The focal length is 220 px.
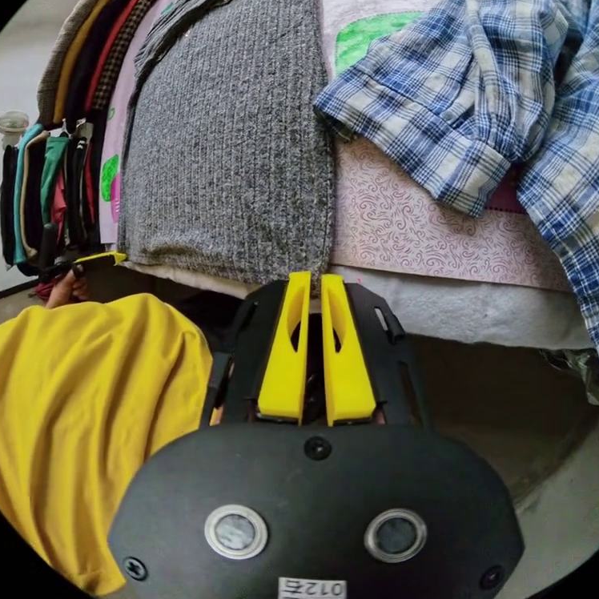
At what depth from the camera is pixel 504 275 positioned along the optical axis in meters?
0.144

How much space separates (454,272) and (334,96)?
7.37 inches

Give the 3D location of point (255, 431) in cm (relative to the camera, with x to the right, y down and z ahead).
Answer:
(-1.1, 3.3, 5.2)

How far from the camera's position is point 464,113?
107 mm

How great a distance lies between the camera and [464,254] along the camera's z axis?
15.8cm

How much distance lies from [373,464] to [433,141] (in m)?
0.203

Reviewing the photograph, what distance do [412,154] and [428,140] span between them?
0.062 feet

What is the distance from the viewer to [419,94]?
11.7 centimetres

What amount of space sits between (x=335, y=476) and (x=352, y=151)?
0.228m

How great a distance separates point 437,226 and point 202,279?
332 millimetres

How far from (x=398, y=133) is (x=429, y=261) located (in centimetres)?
11.2

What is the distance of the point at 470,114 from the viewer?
0.106 meters

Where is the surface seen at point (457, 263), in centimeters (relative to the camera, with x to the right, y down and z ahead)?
(13.7, -2.8, 16.3)

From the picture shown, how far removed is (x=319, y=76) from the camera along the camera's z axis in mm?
155

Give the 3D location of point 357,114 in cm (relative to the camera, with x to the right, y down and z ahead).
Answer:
(4.7, -15.1, 14.2)

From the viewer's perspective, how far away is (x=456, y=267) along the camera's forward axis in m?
0.165

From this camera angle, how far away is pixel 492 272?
0.150 metres

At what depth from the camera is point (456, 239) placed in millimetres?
158
